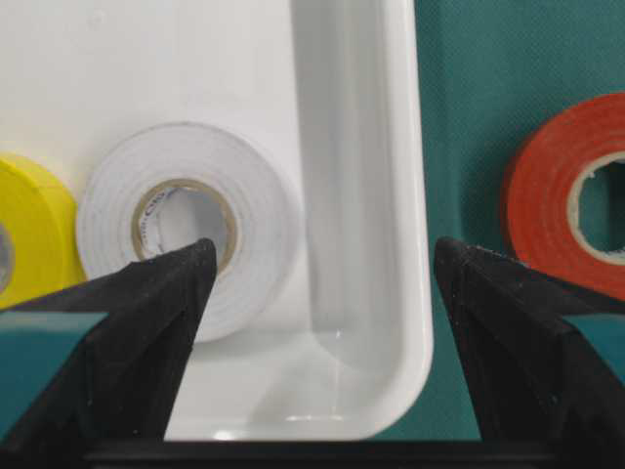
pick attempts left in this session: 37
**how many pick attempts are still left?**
there are 37 pick attempts left.

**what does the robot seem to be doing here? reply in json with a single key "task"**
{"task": "putting rolls of tape into a white tray"}

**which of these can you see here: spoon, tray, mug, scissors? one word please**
tray

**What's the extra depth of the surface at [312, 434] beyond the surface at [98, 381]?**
By about 9.5 cm.

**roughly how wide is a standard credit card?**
about 8.5 cm

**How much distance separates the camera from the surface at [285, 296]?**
23.1 cm from the camera.

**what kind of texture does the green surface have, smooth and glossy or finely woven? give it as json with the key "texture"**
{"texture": "finely woven"}

